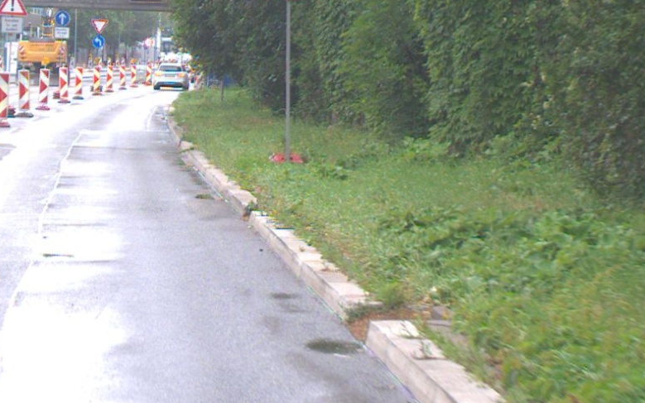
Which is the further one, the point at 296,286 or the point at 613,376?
the point at 296,286

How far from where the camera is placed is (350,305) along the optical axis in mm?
17692

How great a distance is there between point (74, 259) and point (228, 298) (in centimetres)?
309

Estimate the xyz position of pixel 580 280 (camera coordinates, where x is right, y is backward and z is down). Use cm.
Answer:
(148, -1652, 45)

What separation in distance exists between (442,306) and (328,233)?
6.12m

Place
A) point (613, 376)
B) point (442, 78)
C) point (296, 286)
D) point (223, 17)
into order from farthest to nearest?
point (223, 17) > point (442, 78) > point (296, 286) > point (613, 376)

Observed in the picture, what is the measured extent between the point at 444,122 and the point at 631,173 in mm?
17049

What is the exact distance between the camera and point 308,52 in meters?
60.4

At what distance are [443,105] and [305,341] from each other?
25251mm

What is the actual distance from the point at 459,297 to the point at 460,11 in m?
21.5

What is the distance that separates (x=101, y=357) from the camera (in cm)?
1444

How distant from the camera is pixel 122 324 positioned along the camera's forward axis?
1634 cm

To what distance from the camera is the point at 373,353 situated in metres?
14.8

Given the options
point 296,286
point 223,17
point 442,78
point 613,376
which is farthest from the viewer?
point 223,17

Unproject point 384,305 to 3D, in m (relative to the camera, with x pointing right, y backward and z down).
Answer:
(0.36, -16.57, 0.60)

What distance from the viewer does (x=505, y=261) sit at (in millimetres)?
18523

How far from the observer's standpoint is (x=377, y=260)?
2026 cm

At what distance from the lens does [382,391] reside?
13266 millimetres

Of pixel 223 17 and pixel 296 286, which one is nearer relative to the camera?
pixel 296 286

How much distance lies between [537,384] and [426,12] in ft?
95.9

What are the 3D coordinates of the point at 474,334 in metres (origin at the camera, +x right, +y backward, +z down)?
(0.79, -15.06, 0.70)

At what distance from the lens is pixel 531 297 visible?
15.0m
